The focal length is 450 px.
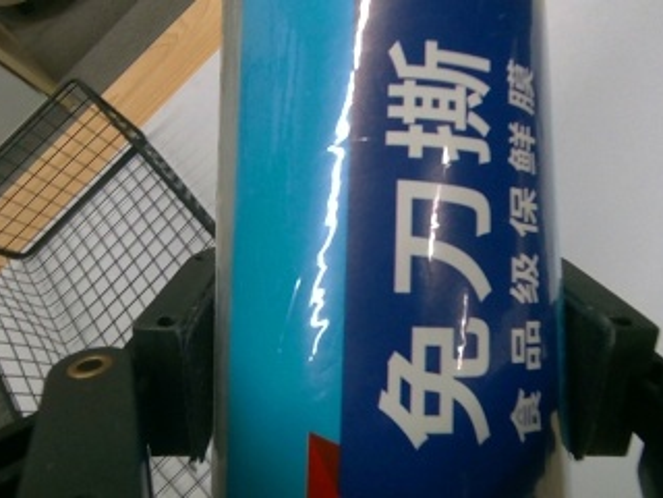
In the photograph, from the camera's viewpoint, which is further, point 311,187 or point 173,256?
point 173,256

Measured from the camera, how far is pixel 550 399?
0.066m

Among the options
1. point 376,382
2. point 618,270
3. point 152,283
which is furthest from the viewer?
point 152,283

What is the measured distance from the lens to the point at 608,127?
271 millimetres

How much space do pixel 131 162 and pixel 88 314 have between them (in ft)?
0.420

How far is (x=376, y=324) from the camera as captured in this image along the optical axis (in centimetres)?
5.7

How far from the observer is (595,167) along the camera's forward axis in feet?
0.874

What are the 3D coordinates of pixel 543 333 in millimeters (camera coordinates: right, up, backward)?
(31, -12, -65)

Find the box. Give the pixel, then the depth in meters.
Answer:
(384, 250), 0.058 meters

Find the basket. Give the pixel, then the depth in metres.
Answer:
(63, 258), 0.364 metres

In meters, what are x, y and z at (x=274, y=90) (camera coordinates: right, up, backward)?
(-0.008, 0.022, -0.063)

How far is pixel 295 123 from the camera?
0.202ft

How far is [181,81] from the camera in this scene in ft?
1.281

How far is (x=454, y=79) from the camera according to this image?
2.39 inches

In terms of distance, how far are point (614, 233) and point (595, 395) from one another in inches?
8.55

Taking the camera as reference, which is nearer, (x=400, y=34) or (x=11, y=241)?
(x=400, y=34)

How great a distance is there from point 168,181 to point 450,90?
1.009 feet

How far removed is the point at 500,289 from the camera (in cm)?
6.1

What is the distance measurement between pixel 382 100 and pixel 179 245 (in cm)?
30.1
